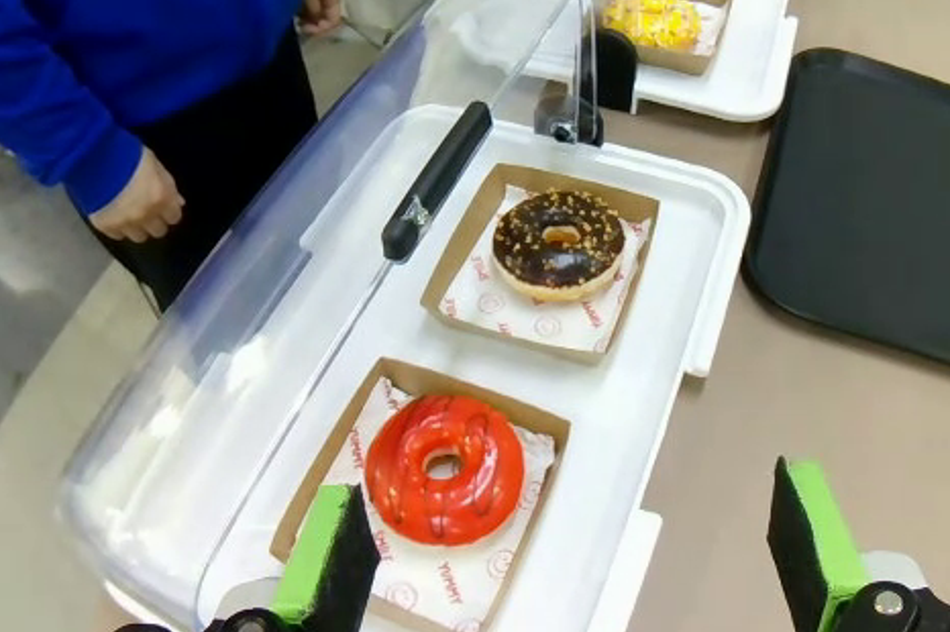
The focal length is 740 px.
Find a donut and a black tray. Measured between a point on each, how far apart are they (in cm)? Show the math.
Donut: at (457, 510), depth ≈ 38.9 cm
Black tray: at (895, 235), depth ≈ 54.7 cm
Difference in the image plane ≈ 37.7 cm
Depth difference = 54.7 − 38.9 = 15.8 cm
Straight-line distance = √(difference in the image plane² + depth difference²) = √(37.7² + 15.8²) = 40.9 cm
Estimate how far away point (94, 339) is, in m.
1.566
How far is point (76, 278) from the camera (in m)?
1.719
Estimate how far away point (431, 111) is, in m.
0.376
